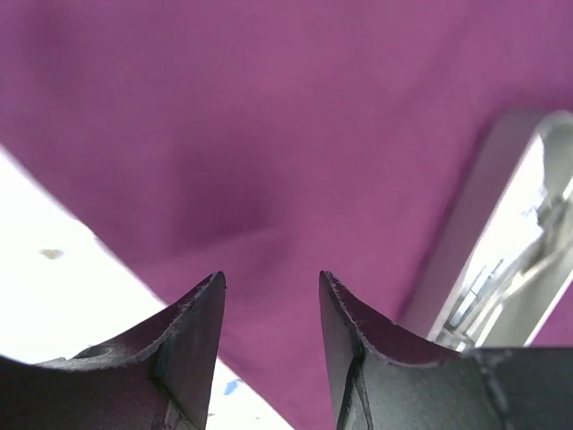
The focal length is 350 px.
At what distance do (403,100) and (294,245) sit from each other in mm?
91

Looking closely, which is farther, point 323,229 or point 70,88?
point 323,229

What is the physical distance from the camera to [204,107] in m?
0.146

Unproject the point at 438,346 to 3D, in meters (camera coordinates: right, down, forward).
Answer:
(0.031, 0.027, 0.073)

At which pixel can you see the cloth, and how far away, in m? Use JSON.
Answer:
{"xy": [269, 134], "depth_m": 0.158}

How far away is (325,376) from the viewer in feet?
0.783

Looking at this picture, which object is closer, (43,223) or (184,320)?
(184,320)

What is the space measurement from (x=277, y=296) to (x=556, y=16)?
0.201 meters

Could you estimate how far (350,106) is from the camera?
0.532 feet

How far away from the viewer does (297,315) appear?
0.208 metres

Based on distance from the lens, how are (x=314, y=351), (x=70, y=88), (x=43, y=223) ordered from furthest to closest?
(x=314, y=351) → (x=43, y=223) → (x=70, y=88)

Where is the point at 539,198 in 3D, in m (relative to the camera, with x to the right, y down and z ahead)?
(0.158, -0.012, 0.220)

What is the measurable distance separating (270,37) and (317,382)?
0.691ft

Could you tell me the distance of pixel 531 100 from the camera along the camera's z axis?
187mm

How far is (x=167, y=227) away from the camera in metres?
0.163

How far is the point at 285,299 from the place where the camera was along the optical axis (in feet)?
0.657

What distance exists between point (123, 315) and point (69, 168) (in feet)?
0.267

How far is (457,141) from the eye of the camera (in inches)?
7.34
